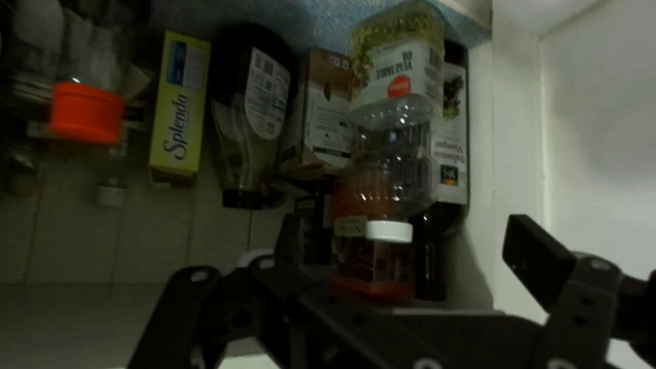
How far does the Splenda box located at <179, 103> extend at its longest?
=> 0.163 meters
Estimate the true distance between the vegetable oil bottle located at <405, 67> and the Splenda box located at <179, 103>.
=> 0.235 meters
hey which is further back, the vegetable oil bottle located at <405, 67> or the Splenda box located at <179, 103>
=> the Splenda box
